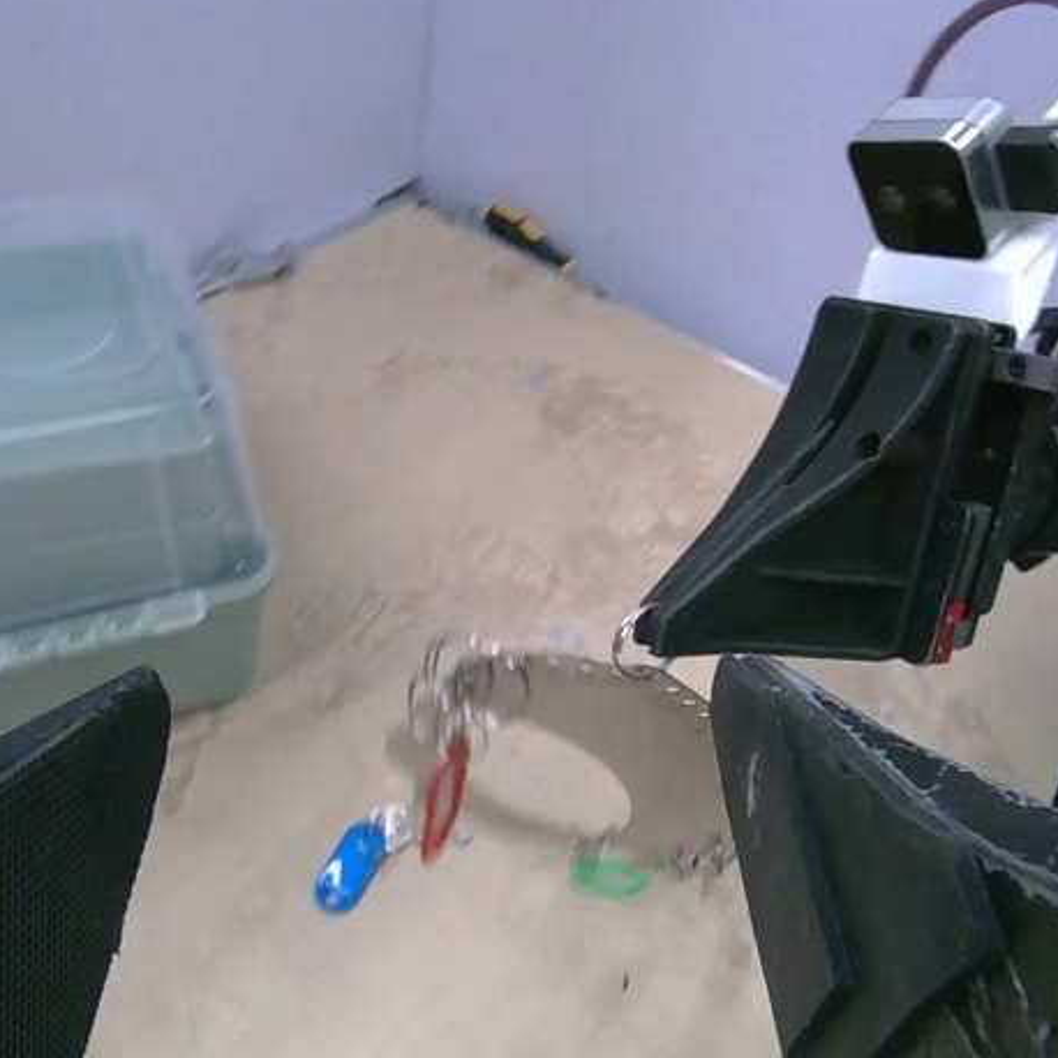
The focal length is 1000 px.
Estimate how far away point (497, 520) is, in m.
0.68
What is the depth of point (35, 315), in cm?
42.2
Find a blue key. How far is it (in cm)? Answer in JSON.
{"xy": [359, 855], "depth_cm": 48.7}
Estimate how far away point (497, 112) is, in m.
0.94
